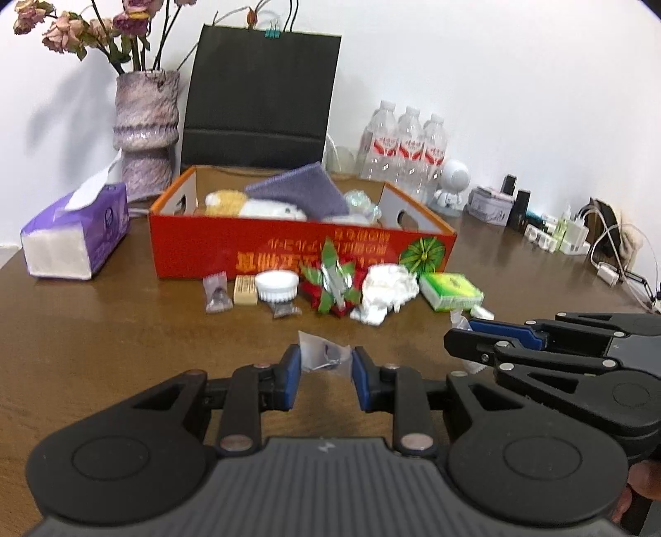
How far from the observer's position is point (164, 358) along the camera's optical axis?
0.203m

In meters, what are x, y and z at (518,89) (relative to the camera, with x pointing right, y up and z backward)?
(0.531, 0.525, -0.620)

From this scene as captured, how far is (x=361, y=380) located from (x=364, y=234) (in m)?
0.217

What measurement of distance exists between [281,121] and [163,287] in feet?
1.184

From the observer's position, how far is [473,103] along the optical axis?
24.84 inches

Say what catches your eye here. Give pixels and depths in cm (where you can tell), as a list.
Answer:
- white lid (276, 285): 27.8 cm
- black paper bag (260, 97): 45.9 cm
- red-green bow (330, 289): 28.1 cm
- red cardboard box (288, 243): 29.5 cm
- purple cloth (301, 189): 33.3 cm
- clear candy wrapper (319, 351)

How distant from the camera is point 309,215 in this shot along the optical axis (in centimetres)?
38.3

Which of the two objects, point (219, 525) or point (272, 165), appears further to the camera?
point (272, 165)

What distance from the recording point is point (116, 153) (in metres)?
0.523

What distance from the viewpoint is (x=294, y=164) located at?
1.736ft

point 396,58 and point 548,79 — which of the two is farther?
point 548,79

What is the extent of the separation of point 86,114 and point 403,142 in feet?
2.364

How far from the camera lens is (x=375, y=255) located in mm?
322

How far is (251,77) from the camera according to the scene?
0.439 metres

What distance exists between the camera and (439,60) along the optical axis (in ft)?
1.844

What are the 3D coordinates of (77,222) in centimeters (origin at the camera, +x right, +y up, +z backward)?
(-24.9, 5.4, -22.7)

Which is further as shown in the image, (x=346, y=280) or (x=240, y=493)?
(x=346, y=280)

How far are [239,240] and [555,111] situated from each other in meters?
1.007
